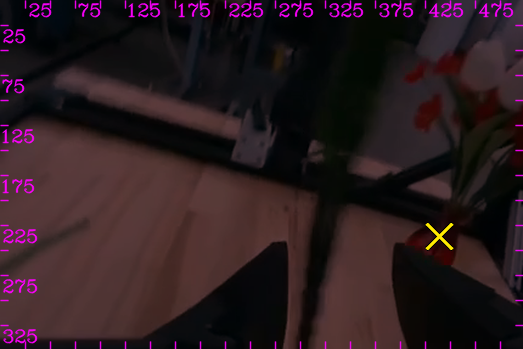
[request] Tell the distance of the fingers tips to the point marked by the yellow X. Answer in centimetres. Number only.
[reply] 44.4
